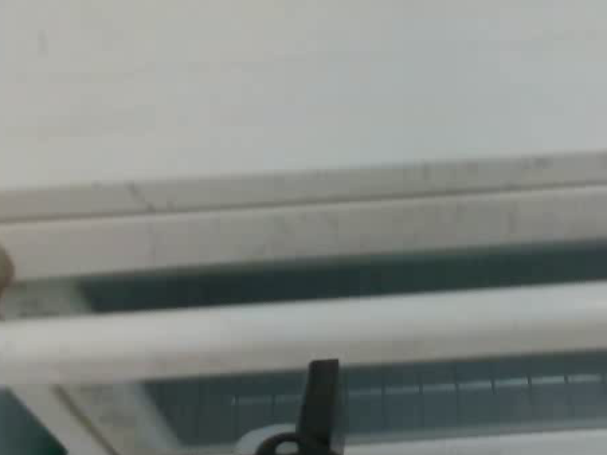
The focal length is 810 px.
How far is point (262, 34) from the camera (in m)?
0.288
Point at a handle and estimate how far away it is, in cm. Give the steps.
Pixel: (91, 349)
Opposite edges: (395, 295), (399, 361)
Size in pixels = √((399 − 395)² + (361 − 295)²) = 66 px
True size ≈ 2.1 cm
Depth = focal length × true size ÷ size in pixels = 810 × 2.1 ÷ 66 = 25.8 cm
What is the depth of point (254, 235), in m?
0.272
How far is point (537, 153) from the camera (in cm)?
25.1
